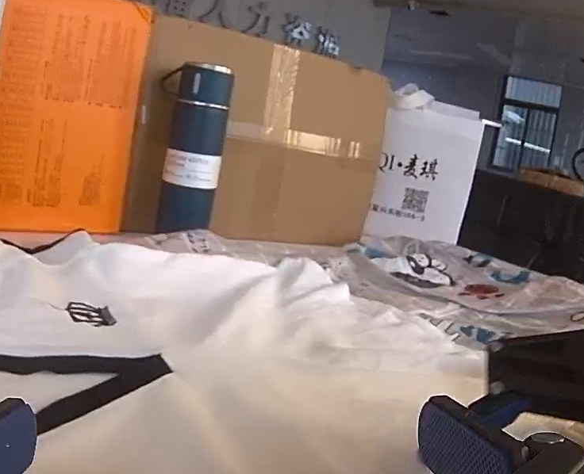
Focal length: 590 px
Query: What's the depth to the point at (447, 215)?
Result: 1067 mm
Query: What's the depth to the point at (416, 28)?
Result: 6179 mm
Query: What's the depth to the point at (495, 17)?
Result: 5706 mm
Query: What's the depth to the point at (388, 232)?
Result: 1090 mm
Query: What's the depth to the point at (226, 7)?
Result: 4910 mm
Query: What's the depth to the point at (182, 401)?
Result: 285 mm
